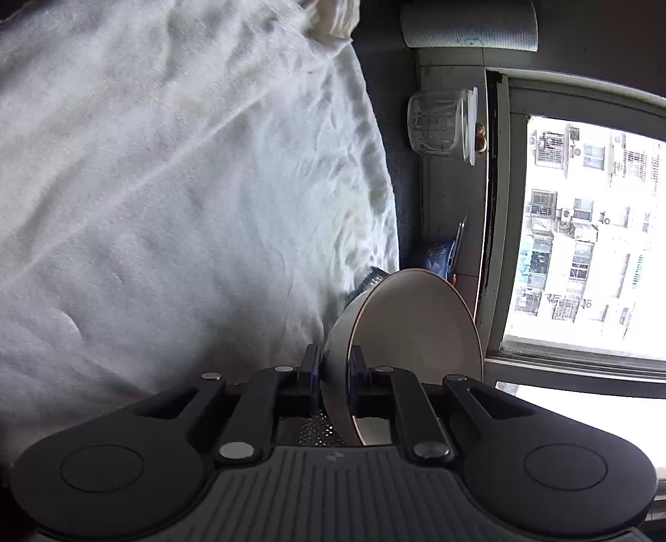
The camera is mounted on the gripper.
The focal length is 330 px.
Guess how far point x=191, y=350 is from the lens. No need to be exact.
0.13 m.

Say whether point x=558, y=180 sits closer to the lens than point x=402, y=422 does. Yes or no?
No.

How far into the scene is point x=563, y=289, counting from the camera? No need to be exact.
0.56 m.

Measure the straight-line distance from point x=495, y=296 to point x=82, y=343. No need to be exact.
0.62 m.

